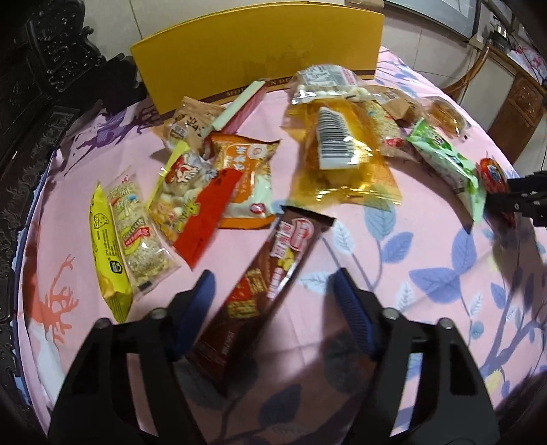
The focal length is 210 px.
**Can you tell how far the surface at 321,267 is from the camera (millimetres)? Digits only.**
125

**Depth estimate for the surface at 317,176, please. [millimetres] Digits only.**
132

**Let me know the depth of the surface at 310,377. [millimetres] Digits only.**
92

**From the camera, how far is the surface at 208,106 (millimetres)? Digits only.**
206

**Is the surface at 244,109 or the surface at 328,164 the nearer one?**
surface at 328,164

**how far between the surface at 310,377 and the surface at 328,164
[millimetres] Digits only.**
126

